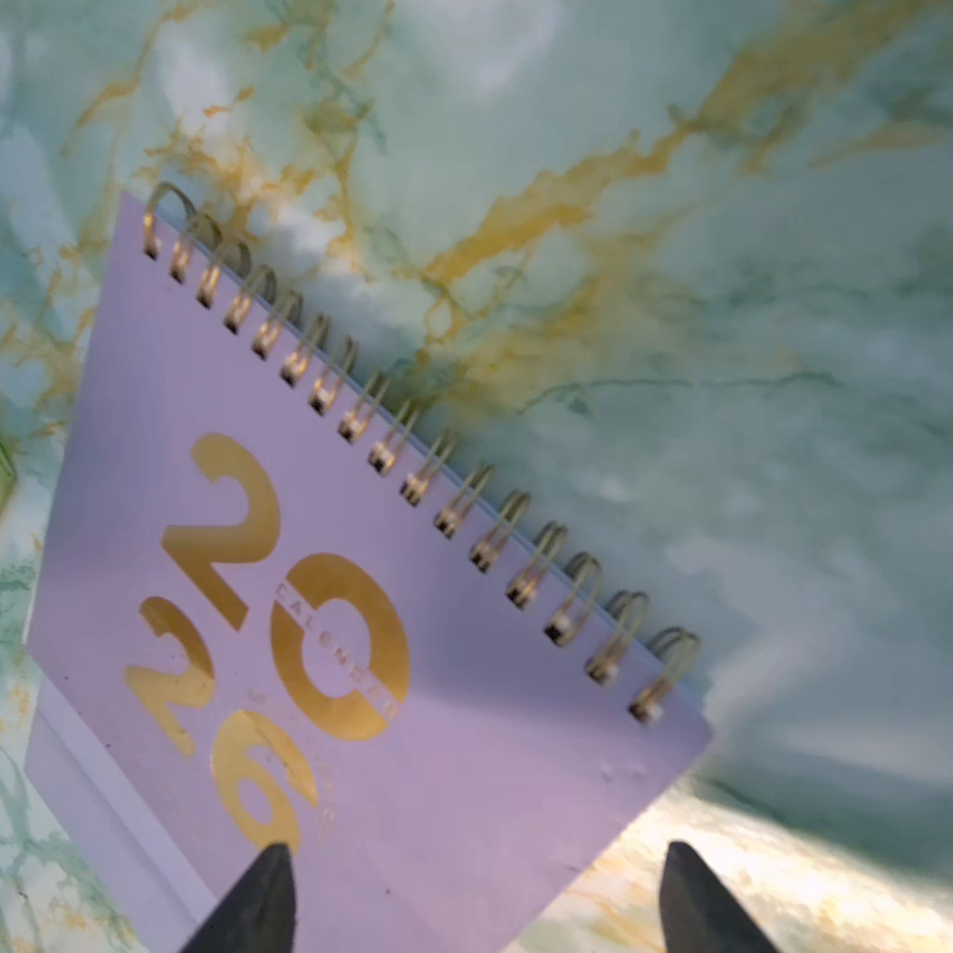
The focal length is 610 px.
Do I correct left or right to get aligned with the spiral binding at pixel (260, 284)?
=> The lateral correction needed for the spiral binding at pixel (260, 284) is to the left.
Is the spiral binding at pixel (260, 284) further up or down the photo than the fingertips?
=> In the photo, the spiral binding at pixel (260, 284) appears further up.
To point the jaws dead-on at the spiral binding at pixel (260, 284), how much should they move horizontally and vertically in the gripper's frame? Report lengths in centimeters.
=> To center the spiral binding at pixel (260, 284) on the tool axis, the gripper moves 4.3 cm to the left and 7.5 cm up.
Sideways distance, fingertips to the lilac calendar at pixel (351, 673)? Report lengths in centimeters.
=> Laterally, the lilac calendar at pixel (351, 673) lies away from the gripper tips by 2.2 cm to the left.
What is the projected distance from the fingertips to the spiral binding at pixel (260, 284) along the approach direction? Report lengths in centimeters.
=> Along the gripper's pointing direction, the spiral binding at pixel (260, 284) lies ahead of the fingertips by 7.2 cm.
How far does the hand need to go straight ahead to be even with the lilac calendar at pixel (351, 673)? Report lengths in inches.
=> Only counting the approach direction, the lilac calendar at pixel (351, 673) is forward of the fingertip plane by 1.3 in.
